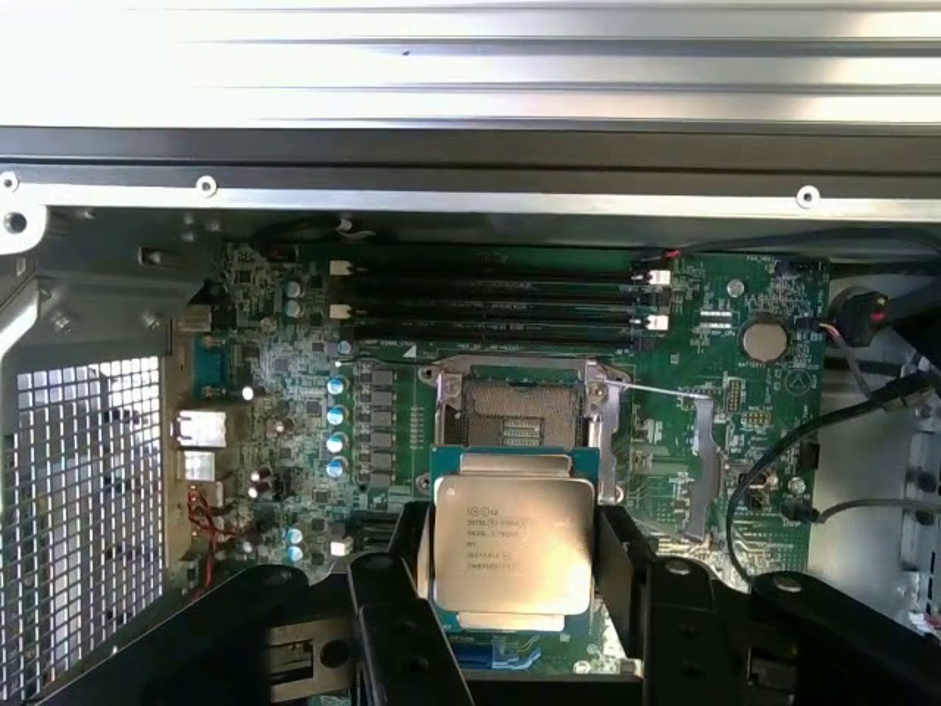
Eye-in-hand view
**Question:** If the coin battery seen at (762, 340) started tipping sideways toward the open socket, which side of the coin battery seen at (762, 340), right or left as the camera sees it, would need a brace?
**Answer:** left

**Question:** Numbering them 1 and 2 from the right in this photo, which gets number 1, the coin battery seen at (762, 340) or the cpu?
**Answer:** the coin battery

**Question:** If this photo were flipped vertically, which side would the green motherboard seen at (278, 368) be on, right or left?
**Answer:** left

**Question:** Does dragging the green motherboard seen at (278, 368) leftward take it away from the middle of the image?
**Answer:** yes

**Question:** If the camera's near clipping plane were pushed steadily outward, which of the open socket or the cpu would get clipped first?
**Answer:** the cpu

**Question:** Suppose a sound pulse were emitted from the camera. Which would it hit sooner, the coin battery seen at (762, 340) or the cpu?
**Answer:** the cpu

